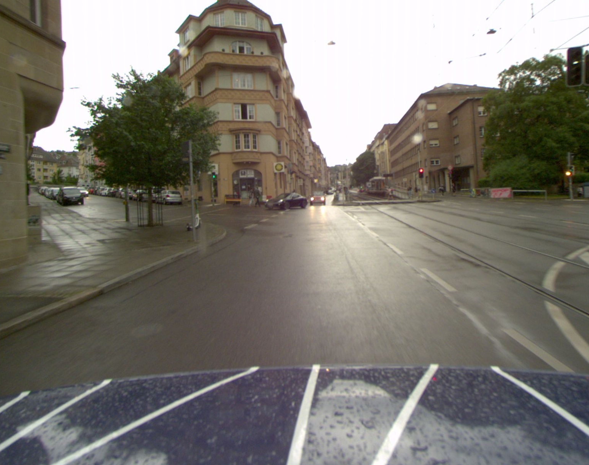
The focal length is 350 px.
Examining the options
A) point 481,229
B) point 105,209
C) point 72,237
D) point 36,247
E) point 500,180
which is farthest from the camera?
point 500,180

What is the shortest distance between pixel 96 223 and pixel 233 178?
1746cm

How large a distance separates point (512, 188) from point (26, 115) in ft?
122

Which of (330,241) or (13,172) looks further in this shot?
(330,241)

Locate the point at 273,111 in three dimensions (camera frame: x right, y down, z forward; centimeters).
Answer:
(-214, -1294, 3621)

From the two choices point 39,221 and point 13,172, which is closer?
point 13,172

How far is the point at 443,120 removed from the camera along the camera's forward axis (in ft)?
193

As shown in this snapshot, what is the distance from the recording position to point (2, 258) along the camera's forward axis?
24.2ft

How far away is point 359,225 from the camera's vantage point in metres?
15.0

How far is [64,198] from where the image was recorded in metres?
35.8

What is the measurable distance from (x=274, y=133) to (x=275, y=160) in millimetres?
2822

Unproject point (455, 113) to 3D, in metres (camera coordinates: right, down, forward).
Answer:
(28.13, -20.62, 56.49)

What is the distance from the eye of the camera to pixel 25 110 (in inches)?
314

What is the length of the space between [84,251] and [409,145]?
74798 millimetres

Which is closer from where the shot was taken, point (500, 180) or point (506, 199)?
point (506, 199)

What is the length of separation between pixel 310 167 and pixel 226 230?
198 ft

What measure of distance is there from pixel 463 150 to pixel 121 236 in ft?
182

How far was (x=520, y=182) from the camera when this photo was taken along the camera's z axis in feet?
109

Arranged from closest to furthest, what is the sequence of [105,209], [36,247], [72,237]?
[36,247] < [72,237] < [105,209]

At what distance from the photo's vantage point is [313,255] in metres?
8.92

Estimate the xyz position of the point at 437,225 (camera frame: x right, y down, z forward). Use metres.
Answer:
(5.80, -0.31, 13.68)

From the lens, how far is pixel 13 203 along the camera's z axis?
7.58 m

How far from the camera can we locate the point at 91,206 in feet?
107
